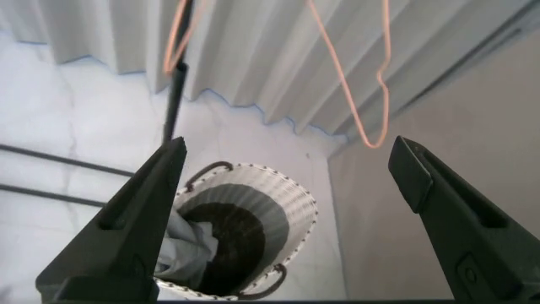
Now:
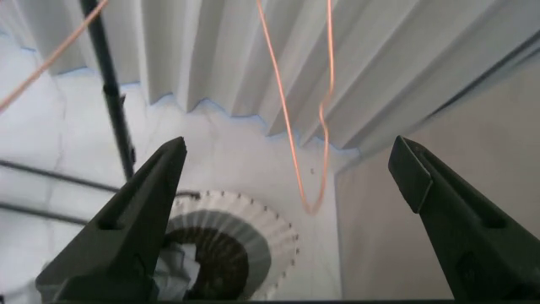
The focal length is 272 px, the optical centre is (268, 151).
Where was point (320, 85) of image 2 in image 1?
[317, 76]
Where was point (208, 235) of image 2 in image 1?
[225, 211]
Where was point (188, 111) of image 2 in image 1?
[192, 101]
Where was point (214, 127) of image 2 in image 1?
[217, 115]
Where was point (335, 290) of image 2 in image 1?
[335, 259]
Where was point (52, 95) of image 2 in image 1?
[58, 84]
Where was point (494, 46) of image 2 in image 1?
[464, 43]
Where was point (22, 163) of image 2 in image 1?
[36, 150]
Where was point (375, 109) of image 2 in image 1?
[365, 97]
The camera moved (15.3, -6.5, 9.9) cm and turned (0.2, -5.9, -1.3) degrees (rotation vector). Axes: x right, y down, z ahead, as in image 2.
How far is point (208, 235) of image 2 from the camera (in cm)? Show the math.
In image 1: (225, 211)
Lens distortion: small
Without the rotation = (225, 211) rotated by (-0.2, 5.9, 1.3) degrees = (252, 211)
Parallax in x = 252 - 208 = 44 px
Pixels from centre = 252 - 268 = -16 px
Depth = (focal length · move right - pixels from centre · move ahead) / parallax = (272 · 15.3 - (-16) · 9.9) / 44 = (4161.6 - (-158.4)) / 44 = 4320 / 44 = 98.2 cm
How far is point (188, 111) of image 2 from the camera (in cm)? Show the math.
In image 1: (192, 101)
Lens distortion: small
Without the rotation = (192, 101) rotated by (-0.2, 5.9, 1.3) degrees = (223, 102)
Parallax in x = 223 - 188 = 35 px
Pixels from centre = 223 - 268 = -45 px
Depth = (focal length · move right - pixels from centre · move ahead) / parallax = (272 · 15.3 - (-45) · 9.9) / 35 = (4161.6 - (-445.5)) / 35 = 4607.1 / 35 = 131.6 cm
